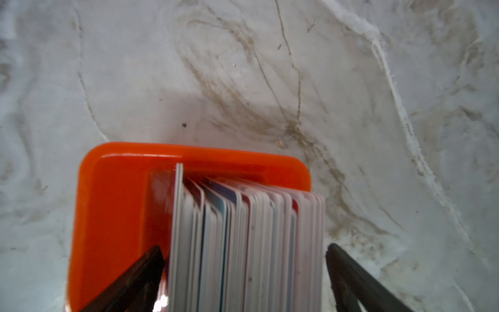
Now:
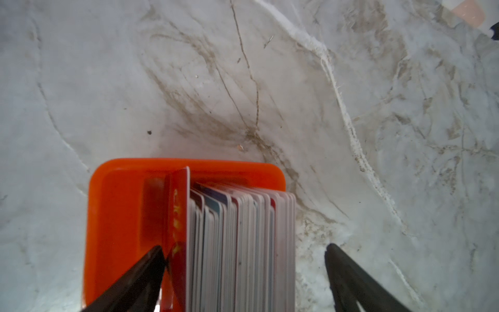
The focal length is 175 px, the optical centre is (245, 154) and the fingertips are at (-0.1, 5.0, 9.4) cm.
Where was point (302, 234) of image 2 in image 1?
[347, 245]
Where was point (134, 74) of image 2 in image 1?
[170, 63]
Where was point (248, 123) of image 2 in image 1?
[288, 117]
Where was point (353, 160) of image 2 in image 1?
[409, 162]
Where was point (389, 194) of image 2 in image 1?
[454, 204]
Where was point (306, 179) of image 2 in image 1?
[354, 182]
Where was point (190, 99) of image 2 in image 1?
[227, 90]
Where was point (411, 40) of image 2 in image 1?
[483, 20]
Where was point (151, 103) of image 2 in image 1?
[186, 93]
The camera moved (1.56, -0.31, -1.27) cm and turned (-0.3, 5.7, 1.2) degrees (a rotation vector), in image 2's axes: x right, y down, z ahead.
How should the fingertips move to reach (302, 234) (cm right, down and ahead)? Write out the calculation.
Match in image 1: (347, 245)
Lens distortion: small
Corrected for the turn = (347, 245) rotated by (0.3, -5.7, -1.2) degrees = (326, 237)
Shift in x = 326 − 302 = 24 px
Pixels from centre = 326 − 245 = 81 px
Depth = (focal length × move right − pixels from centre × move ahead) / shift = (175 × 1.56 − 81 × (-1.27)) / 24 = (273 − (-102.87)) / 24 = 375.87 / 24 = 15.7 cm
Right of the camera ≈ 5.0 cm
Down from the camera ≈ 6.7 cm
From the fingertips = (right, down, depth) − fingertips = (5.0, 6.7, 15.7) − (-0.1, 5.0, 9.4) = (5.1, 1.7, 6.3) cm
Would the fingertips close on that exact spot? no
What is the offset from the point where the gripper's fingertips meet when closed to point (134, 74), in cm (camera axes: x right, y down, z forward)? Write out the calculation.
Match in image 1: (170, 63)
Lens distortion: small
Corrected for the turn = (170, 63) rotated by (0.3, -5.7, -1.2) degrees = (146, 59)
Shift in y = 59 − 74 = -15 px
Pixels from centre = 59 − 154 = -95 px
Depth = (focal length × move down − pixels from centre × move ahead) / shift = (175 × (-0.31) − (-95) × (-1.27)) / (-15) = (-54.25 − 120.65) / (-15) = -174.9 / (-15) = 11.7 cm
Right of the camera ≈ -7.4 cm
Down from the camera ≈ -5.0 cm
From the fingertips = (right, down, depth) − fingertips = (-7.4, -5.0, 11.7) − (-0.1, 5.0, 9.4) = (-7.3, -10.0, 2.3) cm
Would the fingertips close on that exact spot? no
